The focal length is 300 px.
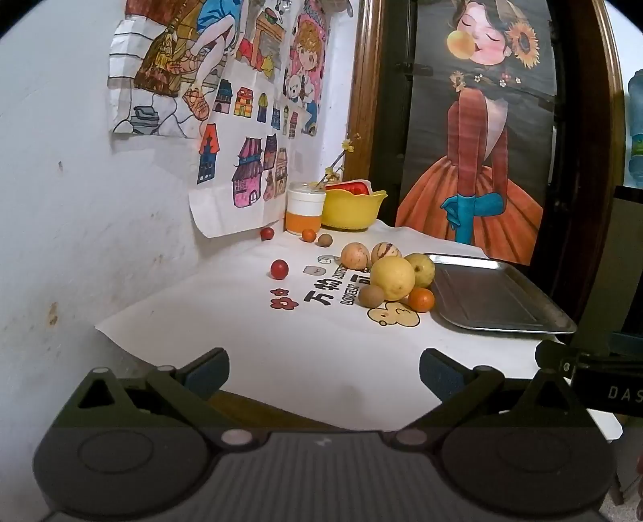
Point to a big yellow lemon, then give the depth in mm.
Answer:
(392, 277), 346 mm

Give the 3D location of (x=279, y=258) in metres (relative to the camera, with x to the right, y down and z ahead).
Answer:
(-0.073, -0.033, 0.481)

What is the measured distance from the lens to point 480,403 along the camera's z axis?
7.0 cm

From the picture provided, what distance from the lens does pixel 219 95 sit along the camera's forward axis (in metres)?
0.32

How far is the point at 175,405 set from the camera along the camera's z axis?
6.8cm

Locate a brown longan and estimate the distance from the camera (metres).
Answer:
(371, 296), 0.338 metres

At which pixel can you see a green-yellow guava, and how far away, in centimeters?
(420, 269), 38.2 centimeters

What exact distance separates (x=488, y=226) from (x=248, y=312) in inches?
40.45

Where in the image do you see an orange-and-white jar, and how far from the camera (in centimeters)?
[305,212], 62.0 centimeters

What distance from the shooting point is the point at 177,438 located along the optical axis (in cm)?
5.3

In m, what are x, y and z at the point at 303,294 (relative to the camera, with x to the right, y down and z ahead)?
(-0.025, 0.019, 0.359)

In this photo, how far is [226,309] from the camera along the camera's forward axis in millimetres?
297

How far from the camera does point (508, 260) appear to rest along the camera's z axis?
40.69 inches

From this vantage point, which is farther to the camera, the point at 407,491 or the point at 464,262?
the point at 464,262

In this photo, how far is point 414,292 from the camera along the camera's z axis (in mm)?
351

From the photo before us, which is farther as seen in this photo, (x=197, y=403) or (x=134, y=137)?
(x=134, y=137)

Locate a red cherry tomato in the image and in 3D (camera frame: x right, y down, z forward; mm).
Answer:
(279, 269), at (-59, -12, 386)

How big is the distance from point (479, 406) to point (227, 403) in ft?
0.55

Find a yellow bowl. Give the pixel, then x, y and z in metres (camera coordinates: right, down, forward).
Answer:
(351, 211), at (0.064, -0.157, 0.681)

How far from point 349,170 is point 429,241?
1.040 feet

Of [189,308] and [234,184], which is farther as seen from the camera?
[234,184]

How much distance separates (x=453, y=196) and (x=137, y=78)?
1047mm

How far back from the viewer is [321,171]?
865 mm
